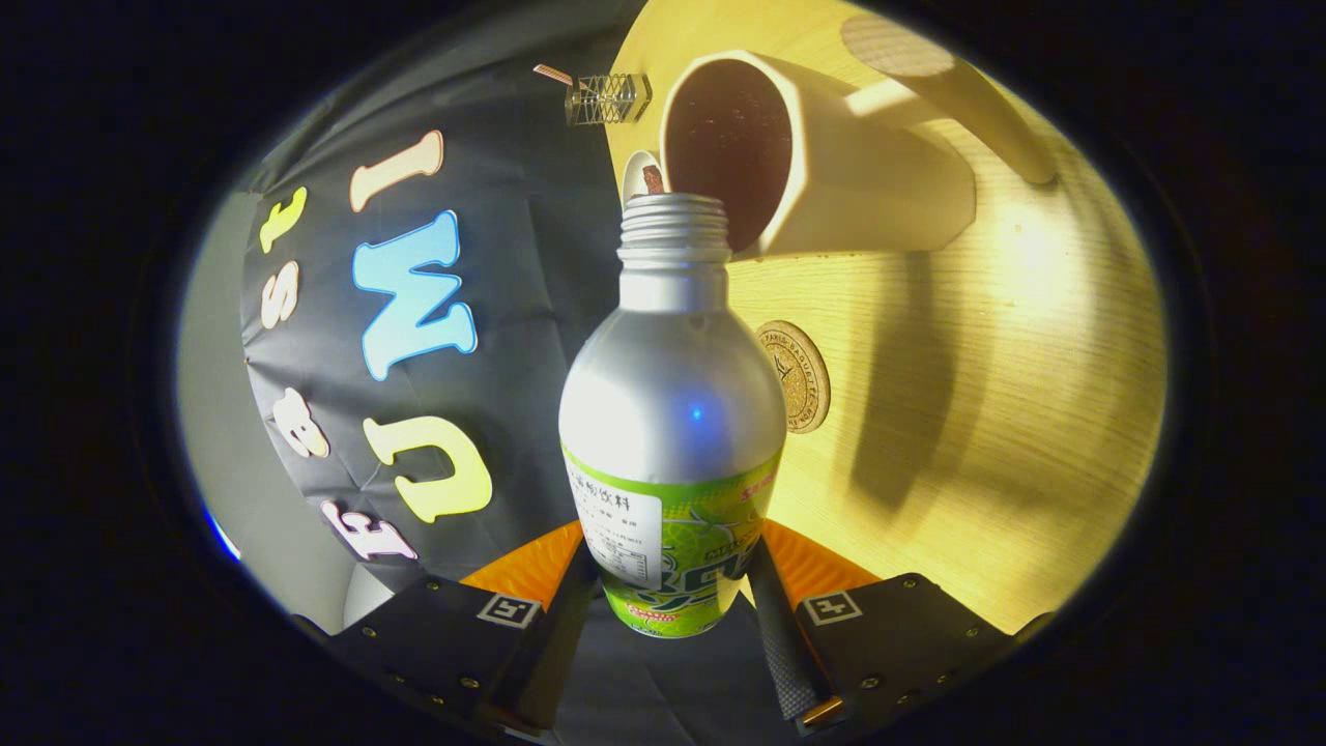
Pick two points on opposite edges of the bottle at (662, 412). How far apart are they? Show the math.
Physical size ≈ 5.9 cm
Edge pixels: (564, 388), (783, 443)
Apparent size = sqrt((783 - 564)^2 + (443 - 388)^2) = 226 px
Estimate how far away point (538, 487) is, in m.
0.675
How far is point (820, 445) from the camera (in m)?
0.242
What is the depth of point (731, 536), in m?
0.090
